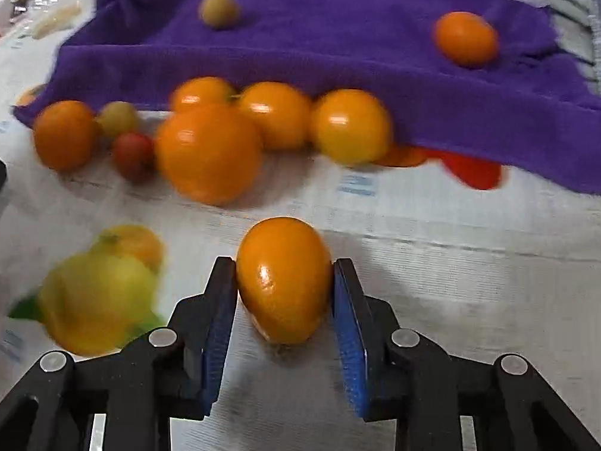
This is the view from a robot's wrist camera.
Query: How far should the jaws open to grab the small orange at pixel column 284, row 271? Report lengths in centimetres. Answer in JSON.
Result: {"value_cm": 2.8}
Query: How long is the small orange at pixel column 284, row 271 physically? Report lengths in centimetres. Answer in JSON.
Result: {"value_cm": 3.9}
Query: How far off is the small orange at pixel column 284, row 271 from whoever took this picture? Report lengths in centimetres. Answer in JSON.
Result: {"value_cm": 10.0}
